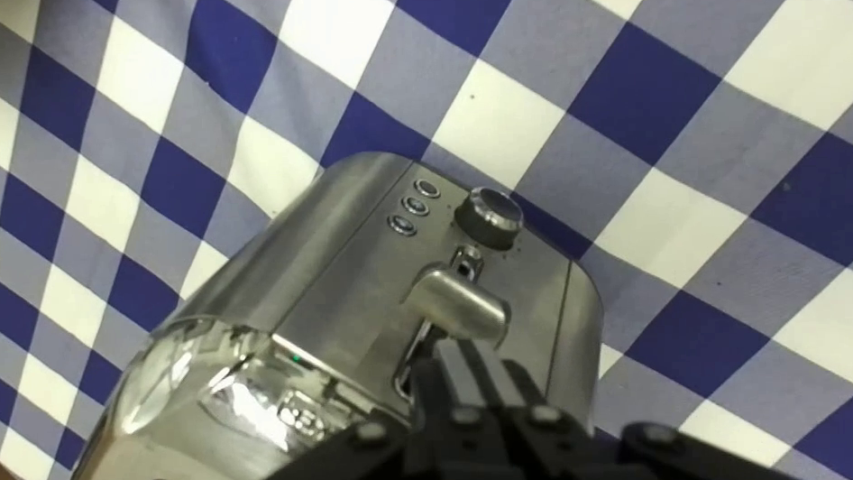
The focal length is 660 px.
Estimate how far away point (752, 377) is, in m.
0.311
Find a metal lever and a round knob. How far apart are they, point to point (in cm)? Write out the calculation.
Metal lever: at (463, 305), depth ≈ 22.4 cm
Round knob: at (490, 218), depth ≈ 26.3 cm
Offset across the image ≈ 3.9 cm
Depth offset = 26.3 - 22.4 = 3.9 cm
Total distance = √(offset across the image² + depth offset²) = √(3.9² + 3.9²) = 5.5 cm
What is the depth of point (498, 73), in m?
0.293
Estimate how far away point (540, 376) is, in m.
0.223
